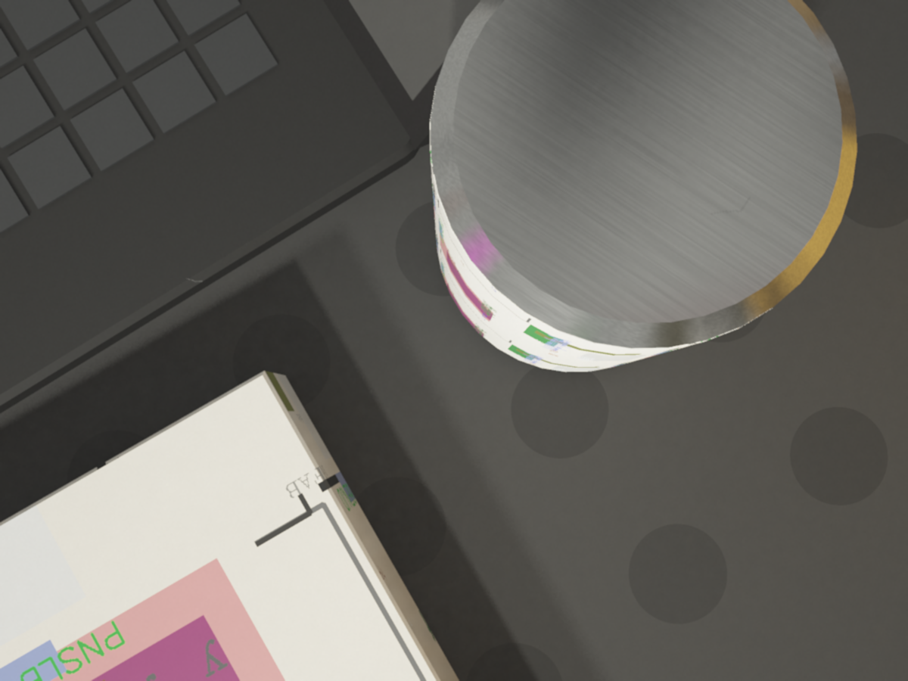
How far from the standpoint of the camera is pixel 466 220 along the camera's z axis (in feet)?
0.59

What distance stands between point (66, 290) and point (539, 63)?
154 mm

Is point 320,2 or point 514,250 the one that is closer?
point 514,250

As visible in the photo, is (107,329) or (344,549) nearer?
(344,549)

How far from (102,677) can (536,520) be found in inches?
4.51

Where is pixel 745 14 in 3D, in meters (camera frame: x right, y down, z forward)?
(0.050, -0.056, 0.180)

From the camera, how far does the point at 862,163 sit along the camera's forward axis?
29.0 centimetres

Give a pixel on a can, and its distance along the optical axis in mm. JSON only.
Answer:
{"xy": [634, 170], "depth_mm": 178}

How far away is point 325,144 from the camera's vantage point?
278 mm

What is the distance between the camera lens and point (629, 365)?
11.26 inches

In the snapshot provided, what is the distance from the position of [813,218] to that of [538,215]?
0.05 metres

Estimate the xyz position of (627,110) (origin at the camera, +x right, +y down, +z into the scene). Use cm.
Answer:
(2.9, -3.9, 17.9)

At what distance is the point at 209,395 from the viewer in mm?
285

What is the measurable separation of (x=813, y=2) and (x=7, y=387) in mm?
241

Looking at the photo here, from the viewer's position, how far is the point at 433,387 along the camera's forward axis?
0.937 feet

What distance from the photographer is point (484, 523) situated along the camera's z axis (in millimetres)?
283

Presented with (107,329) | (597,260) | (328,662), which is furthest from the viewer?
(107,329)

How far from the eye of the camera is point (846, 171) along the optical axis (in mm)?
180
